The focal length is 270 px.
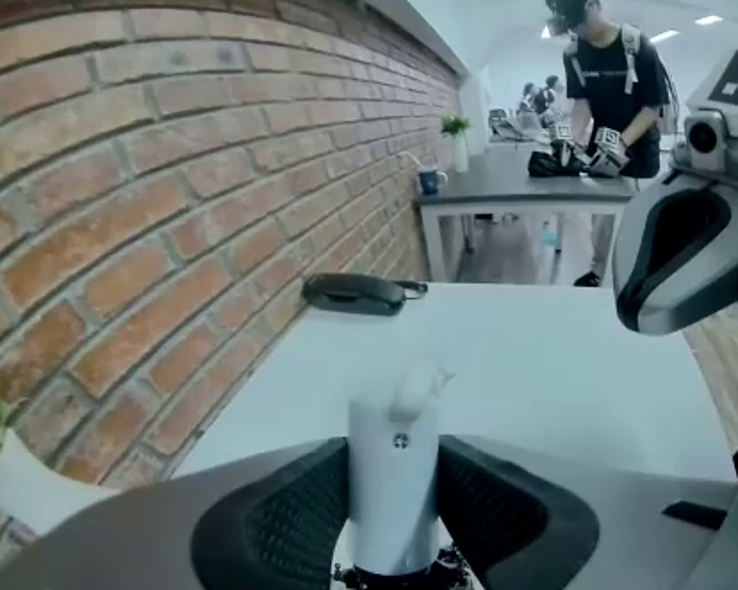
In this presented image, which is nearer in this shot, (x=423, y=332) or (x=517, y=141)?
(x=423, y=332)

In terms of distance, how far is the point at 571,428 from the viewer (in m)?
0.20

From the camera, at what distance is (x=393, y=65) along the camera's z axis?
83.2 cm

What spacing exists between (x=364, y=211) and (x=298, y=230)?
26.0cm

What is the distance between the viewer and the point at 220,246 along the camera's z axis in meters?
0.35

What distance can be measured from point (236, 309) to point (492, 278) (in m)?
1.79

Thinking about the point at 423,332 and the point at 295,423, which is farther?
the point at 423,332

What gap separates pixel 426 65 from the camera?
4.011ft

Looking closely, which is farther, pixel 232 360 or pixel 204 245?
pixel 232 360

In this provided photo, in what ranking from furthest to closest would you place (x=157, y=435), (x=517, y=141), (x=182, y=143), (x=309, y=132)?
(x=517, y=141) → (x=309, y=132) → (x=182, y=143) → (x=157, y=435)

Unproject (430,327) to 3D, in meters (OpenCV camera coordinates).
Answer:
(0.088, 0.046, 0.377)

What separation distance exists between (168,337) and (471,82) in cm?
288.5

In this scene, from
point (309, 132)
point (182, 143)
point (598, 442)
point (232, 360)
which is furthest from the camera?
point (309, 132)

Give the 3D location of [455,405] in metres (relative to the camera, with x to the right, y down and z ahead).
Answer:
(0.092, 0.119, 0.265)

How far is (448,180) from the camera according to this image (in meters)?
1.16

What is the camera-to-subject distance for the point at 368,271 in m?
0.71

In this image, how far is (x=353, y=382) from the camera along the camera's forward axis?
331 millimetres

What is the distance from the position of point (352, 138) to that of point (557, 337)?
0.62m

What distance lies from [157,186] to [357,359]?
0.34 m

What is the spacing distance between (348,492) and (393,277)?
0.79 m

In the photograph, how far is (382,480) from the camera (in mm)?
79

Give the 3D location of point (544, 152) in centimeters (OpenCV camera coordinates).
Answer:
(71.7, -60.5, 92.3)

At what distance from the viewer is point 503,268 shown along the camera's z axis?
188.3 cm
